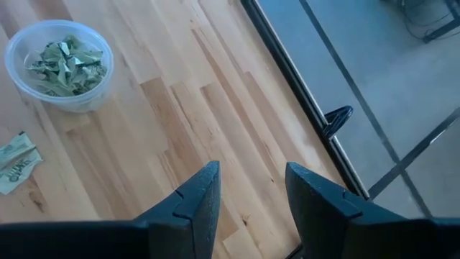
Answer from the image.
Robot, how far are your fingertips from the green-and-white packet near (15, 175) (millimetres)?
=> 347
